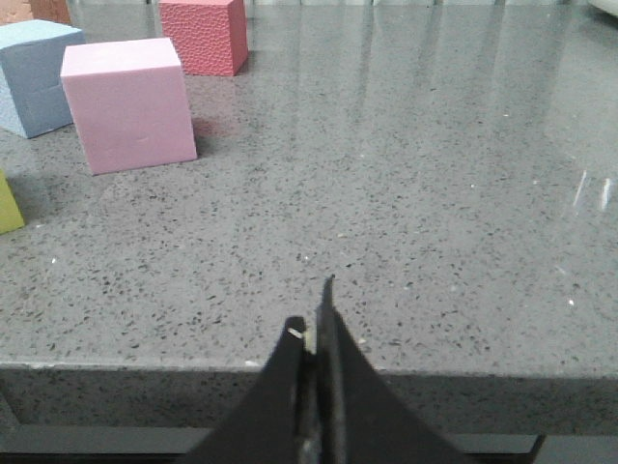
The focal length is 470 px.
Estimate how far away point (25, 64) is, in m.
0.309
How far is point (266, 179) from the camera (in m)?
0.280
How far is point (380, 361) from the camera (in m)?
0.173
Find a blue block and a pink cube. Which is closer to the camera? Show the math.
Blue block: pixel (35, 77), depth ≈ 31.7 cm
Pink cube: pixel (130, 102), depth ≈ 26.8 cm
Compare the depths: 26.8 < 31.7
Closer to the camera: pink cube
